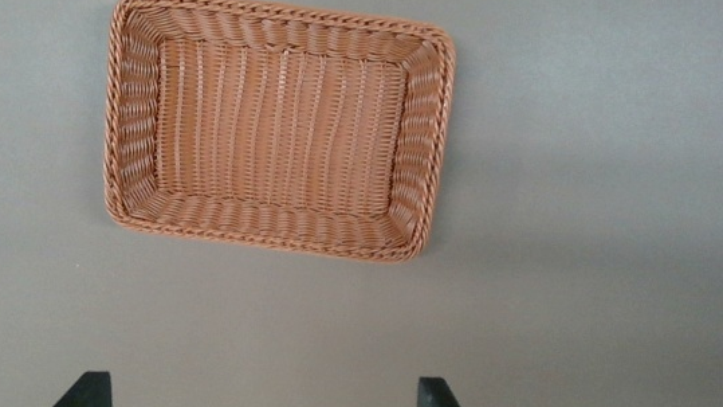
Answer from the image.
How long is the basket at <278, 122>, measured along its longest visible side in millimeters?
The longest visible dimension of the basket at <278, 122> is 346 mm.

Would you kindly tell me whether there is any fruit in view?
No, there isn't.

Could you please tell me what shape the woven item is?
Rectangular with rounded corners

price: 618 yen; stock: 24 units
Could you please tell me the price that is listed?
The listed price is 618 yen.

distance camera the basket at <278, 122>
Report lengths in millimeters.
The image puts the basket at <278, 122> at a depth of 587 mm.

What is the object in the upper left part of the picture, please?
A woven basket

